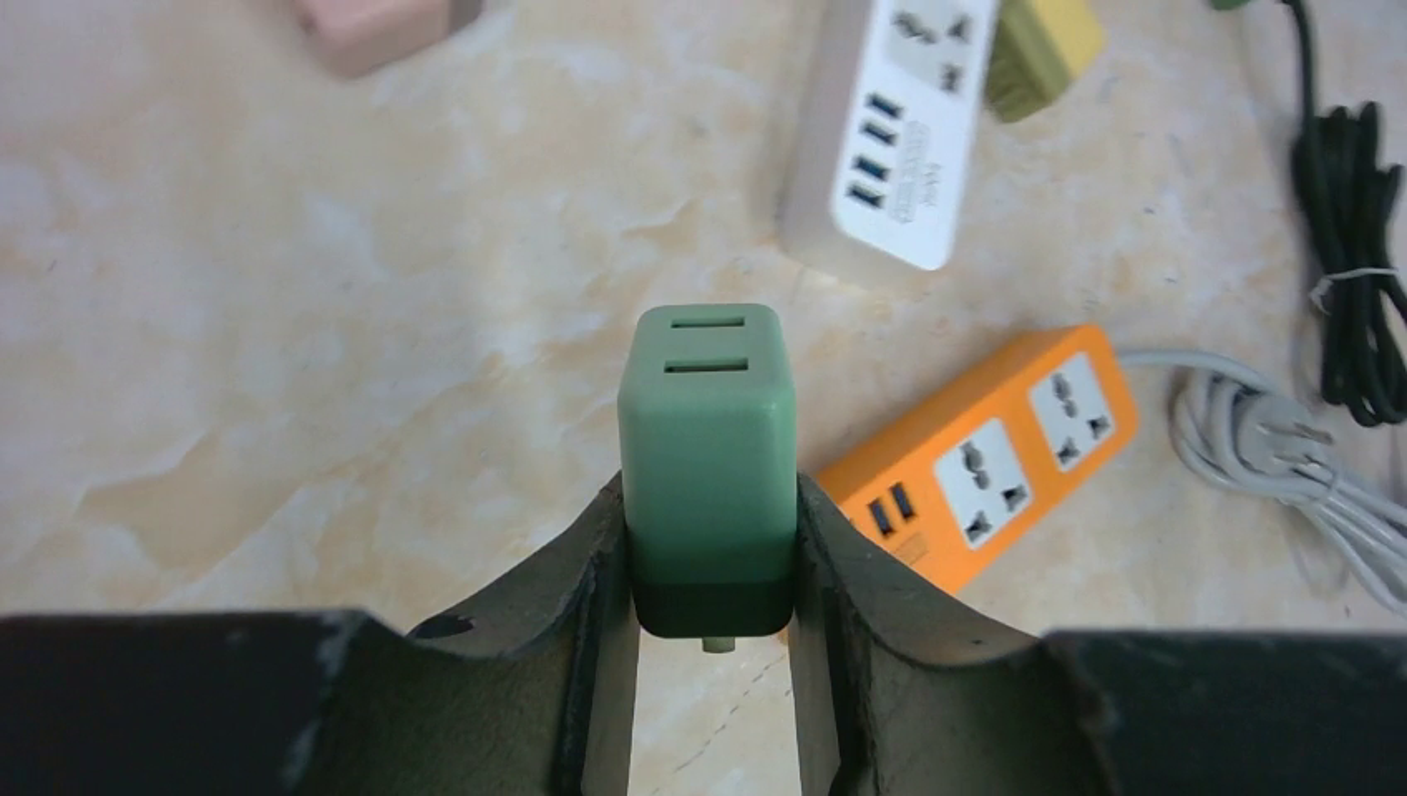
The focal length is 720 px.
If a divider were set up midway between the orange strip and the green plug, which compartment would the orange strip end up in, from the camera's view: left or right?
right
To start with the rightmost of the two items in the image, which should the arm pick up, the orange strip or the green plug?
the orange strip
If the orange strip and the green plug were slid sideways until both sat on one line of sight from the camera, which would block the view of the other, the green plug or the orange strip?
the green plug
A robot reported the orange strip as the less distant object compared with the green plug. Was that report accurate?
no
